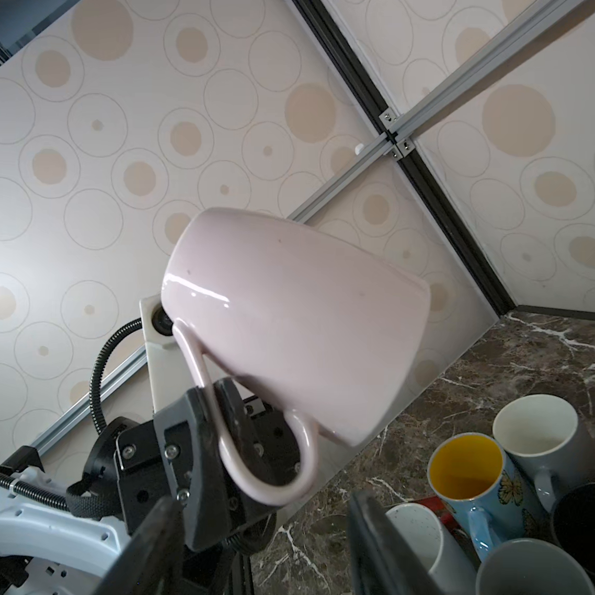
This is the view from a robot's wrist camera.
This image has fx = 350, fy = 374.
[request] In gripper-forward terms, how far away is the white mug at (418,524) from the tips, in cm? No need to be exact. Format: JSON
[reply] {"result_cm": 20}
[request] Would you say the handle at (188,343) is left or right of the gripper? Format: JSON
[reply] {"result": "left"}
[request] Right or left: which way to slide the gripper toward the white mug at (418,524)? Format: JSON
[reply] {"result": "right"}
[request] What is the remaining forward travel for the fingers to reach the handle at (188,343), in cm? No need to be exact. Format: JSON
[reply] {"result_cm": 7}
